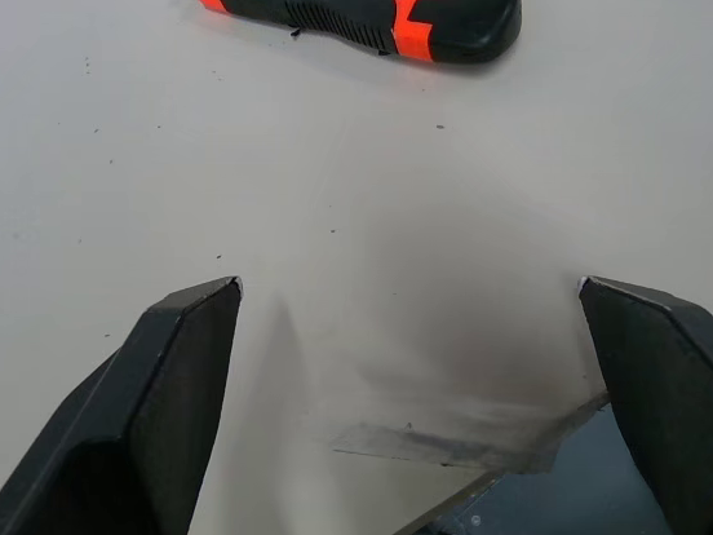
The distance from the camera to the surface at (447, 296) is 114mm.
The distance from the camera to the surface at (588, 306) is 93mm.
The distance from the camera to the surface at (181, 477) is 71mm.
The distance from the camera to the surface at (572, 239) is 112mm.
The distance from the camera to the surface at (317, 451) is 108mm.
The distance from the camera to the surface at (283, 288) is 128mm.
